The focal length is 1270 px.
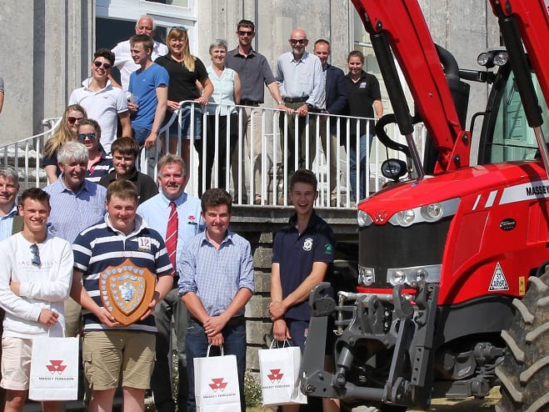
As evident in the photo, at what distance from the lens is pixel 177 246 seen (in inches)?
350

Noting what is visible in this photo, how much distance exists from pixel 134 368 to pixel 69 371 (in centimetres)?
47

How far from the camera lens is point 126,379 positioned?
813cm

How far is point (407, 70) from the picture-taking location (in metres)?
8.36

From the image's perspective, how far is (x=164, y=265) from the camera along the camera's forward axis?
27.4 ft

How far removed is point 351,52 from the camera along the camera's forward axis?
49.5 feet

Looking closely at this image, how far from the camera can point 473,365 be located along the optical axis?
7.78 meters

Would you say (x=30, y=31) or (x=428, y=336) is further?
(x=30, y=31)

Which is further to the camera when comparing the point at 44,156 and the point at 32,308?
the point at 44,156

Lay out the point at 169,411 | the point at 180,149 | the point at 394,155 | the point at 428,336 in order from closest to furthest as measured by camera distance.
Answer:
the point at 428,336 < the point at 169,411 < the point at 180,149 < the point at 394,155

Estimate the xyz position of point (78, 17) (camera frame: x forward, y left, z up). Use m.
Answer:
(12.82, 1.98, 1.90)

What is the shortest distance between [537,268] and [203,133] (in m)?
4.03

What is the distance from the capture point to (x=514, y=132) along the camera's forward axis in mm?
9234

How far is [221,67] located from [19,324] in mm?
4947

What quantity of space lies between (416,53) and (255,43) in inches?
240

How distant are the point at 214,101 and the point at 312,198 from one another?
355cm

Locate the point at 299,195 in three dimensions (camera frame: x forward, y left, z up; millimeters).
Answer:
(8649, -171, 72)

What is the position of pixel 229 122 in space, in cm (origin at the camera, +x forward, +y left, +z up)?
(1182, 42, 78)

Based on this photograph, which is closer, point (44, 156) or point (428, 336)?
point (428, 336)

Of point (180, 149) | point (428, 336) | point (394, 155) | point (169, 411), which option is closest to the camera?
point (428, 336)

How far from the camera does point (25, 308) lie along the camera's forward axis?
789 centimetres

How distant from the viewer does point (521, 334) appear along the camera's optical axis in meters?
7.35

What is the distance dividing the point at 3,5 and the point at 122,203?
15.4 feet
